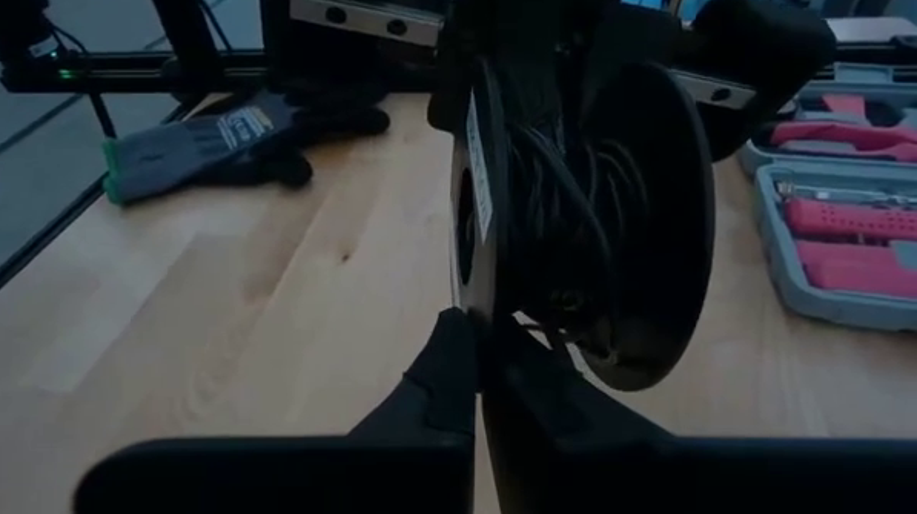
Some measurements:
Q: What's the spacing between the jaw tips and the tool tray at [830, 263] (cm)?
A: 26.3 centimeters
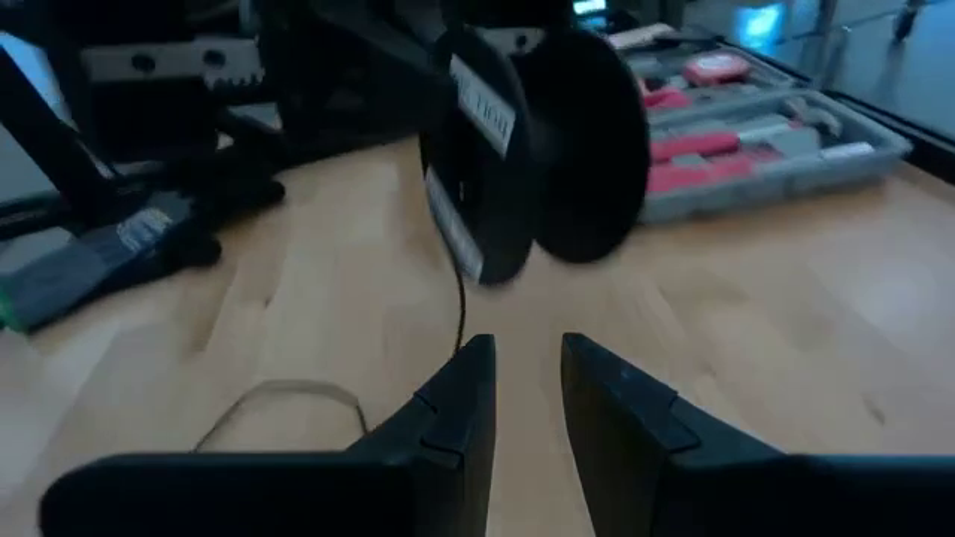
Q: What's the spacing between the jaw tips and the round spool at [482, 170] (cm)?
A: 4.5 centimeters
